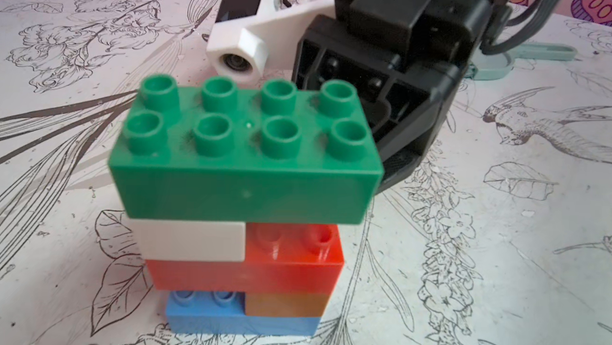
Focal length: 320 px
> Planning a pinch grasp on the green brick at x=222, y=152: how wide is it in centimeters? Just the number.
3.4
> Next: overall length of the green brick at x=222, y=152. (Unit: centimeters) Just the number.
6.2
